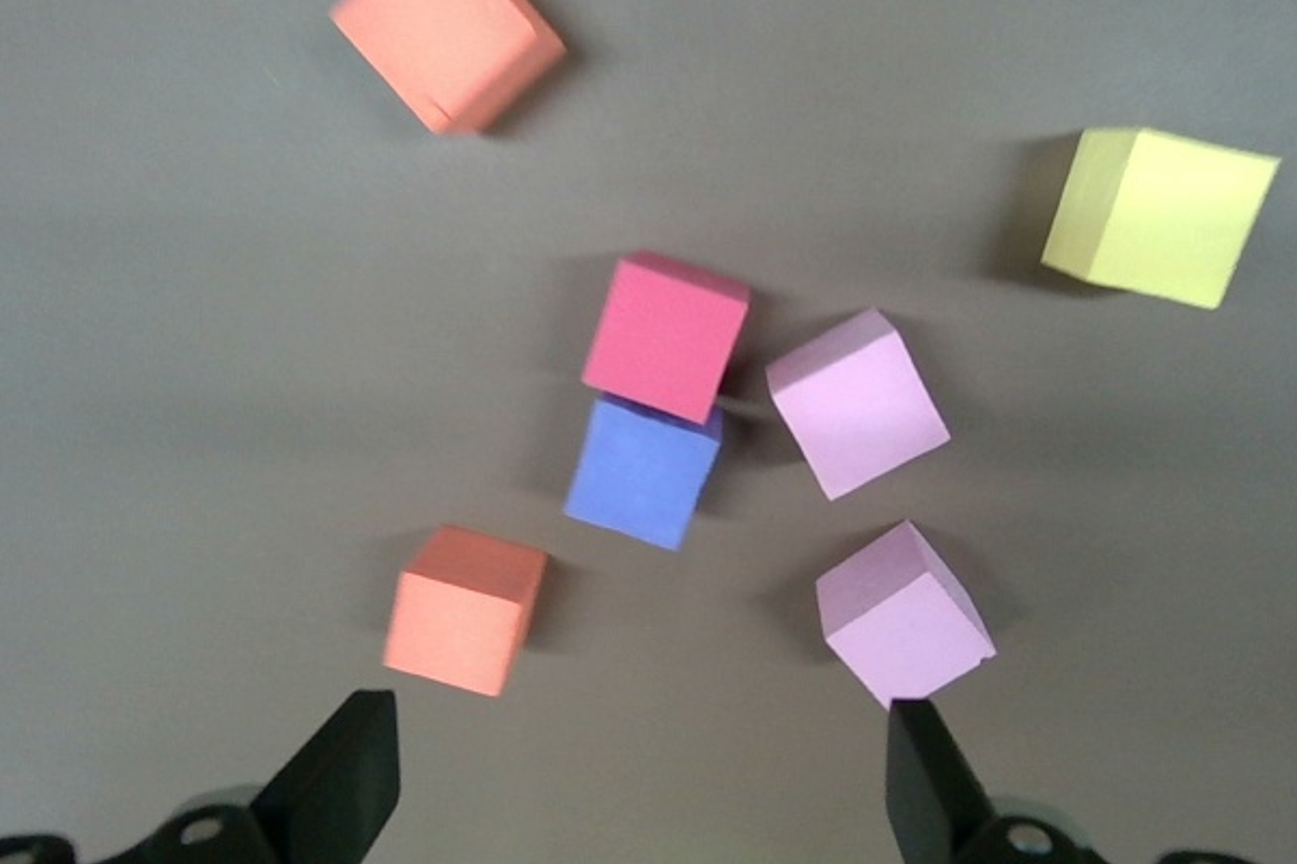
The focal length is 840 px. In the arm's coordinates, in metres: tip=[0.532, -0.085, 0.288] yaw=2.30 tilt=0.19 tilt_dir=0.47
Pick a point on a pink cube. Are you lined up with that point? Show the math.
Pink cube: pixel (673, 317)
Spot straight below the gripper: (698, 420)
Gap right in the image ≈ -0.011 m
Gap up in the image ≈ 0.049 m
Image right, in the arm's axes = (cos(yaw), sin(yaw)) = (cos(2.30), sin(2.30)) = (-0.666, 0.746)
Image up, in the arm's axes = (-sin(yaw), cos(yaw)) = (-0.746, -0.666)
Move = gap right × image right + gap up × image up = -0.011 × (-0.666, 0.746) + 0.049 × (-0.746, -0.666) = (-0.029, -0.041) m
New position = tip + move = (0.532, -0.085) + (-0.029, -0.041) = (0.503, -0.126) m
Distance to move = √((-0.029)² + (-0.041)²) = 0.050 m
Lined up (within 0.02 m)? 0.050 ≥ 0.02, so no
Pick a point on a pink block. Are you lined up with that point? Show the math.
Pink block: pixel (854, 403)
Spot straight below the gripper: (698, 420)
Gap right in the image ≈ 0.071 m
Gap up in the image ≈ 0.008 m
Image right, in the arm's axes = (cos(yaw), sin(yaw)) = (cos(2.30), sin(2.30)) = (-0.666, 0.746)
Image up, in the arm's axes = (-sin(yaw), cos(yaw)) = (-0.746, -0.666)
Move = gap right × image right + gap up × image up = 0.071 × (-0.666, 0.746) + 0.008 × (-0.746, -0.666) = (-0.053, 0.048) m
New position = tip + move = (0.532, -0.085) + (-0.053, 0.048) = (0.479, -0.037) m
Distance to move = √((-0.053)² + 0.048²) = 0.072 m
Lined up (within 0.02 m)? 0.072 ≥ 0.02, so no
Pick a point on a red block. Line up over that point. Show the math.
Red block: pixel (466, 593)
Spot straight below the gripper: (698, 420)
Gap right in the image ≈ -0.121 m
Gap up in the image ≈ -0.094 m
Image right, in the arm's axes = (cos(yaw), sin(yaw)) = (cos(2.30), sin(2.30)) = (-0.666, 0.746)
Image up, in the arm's axes = (-sin(yaw), cos(yaw)) = (-0.746, -0.666)
Move = gap right × image right + gap up × image up = -0.121 × (-0.666, 0.746) + (-0.094) × (-0.746, -0.666) = (0.151, -0.028) m
New position = tip + move = (0.532, -0.085) + (0.151, -0.028) = (0.683, -0.113) m
Distance to move = √(0.151² + (-0.028)²) = 0.154 m
Lined up before moving (within 0.02 m)? 0.154 ≥ 0.02, so no
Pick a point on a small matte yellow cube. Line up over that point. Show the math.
Small matte yellow cube: pixel (1155, 216)
Spot straight below the gripper: (698, 420)
Gap right in the image ≈ 0.195 m
Gap up in the image ≈ 0.091 m
Image right, in the arm's axes = (cos(yaw), sin(yaw)) = (cos(2.30), sin(2.30)) = (-0.666, 0.746)
Image up, in the arm's axes = (-sin(yaw), cos(yaw)) = (-0.746, -0.666)
Move = gap right × image right + gap up × image up = 0.195 × (-0.666, 0.746) + 0.091 × (-0.746, -0.666) = (-0.198, 0.085) m
New position = tip + move = (0.532, -0.085) + (-0.198, 0.085) = (0.334, 0.000) m
Distance to move = √((-0.198)² + 0.085²) = 0.215 m
Lined up before moving (within 0.02 m)? 0.215 ≥ 0.02, so no
